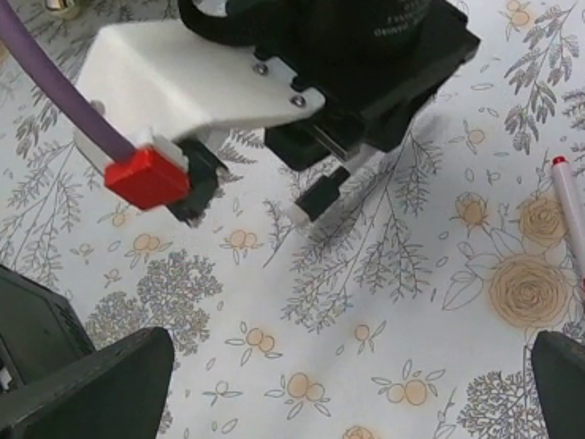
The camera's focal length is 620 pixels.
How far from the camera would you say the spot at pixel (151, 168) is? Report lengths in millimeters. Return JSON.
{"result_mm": 198}

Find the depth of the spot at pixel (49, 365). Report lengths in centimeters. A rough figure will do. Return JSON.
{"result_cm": 29}

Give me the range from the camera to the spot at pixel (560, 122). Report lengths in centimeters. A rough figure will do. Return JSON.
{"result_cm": 35}

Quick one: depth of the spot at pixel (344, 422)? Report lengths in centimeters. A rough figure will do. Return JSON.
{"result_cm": 30}

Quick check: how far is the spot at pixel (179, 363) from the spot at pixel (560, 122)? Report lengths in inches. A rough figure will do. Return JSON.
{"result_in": 10}

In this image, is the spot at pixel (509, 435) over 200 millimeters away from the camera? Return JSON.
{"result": true}

